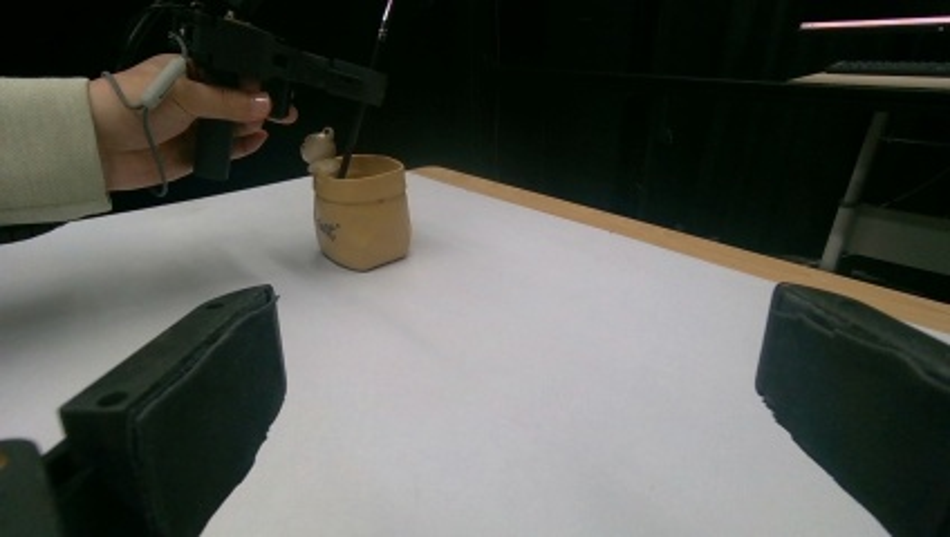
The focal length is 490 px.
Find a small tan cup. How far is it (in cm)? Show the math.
Position in the image: (361, 213)
Edges: (314, 207), (407, 192)
Size in pixels = sqrt((407 - 314)^2 + (207 - 192)^2) = 94 px
True size: about 7.5 cm
Distance = focal length * true size / size in pixels = 490 * 7.5 / 94 = 39.1 cm
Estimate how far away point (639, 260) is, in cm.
41.0
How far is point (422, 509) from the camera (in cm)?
19.6
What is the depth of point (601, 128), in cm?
162.1
